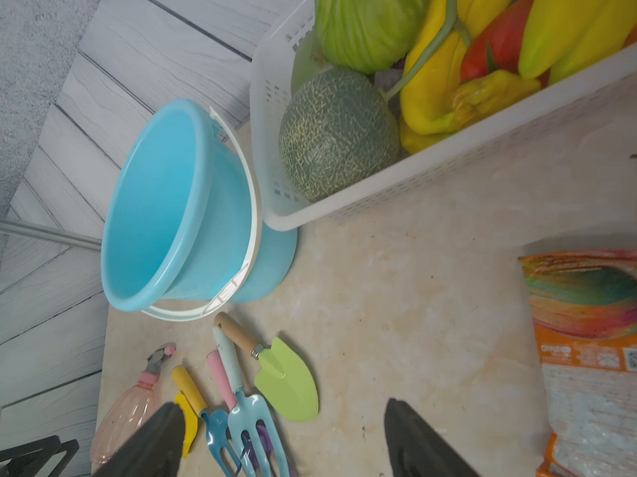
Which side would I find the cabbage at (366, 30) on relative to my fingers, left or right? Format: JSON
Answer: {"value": "right"}
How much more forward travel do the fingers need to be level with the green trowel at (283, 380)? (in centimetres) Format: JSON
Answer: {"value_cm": 17.4}
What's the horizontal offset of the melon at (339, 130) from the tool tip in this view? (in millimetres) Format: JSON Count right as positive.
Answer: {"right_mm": 43}
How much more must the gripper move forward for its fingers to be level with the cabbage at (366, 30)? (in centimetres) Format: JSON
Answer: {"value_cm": 19.9}
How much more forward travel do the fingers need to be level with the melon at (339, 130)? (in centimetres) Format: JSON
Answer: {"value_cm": 17.8}
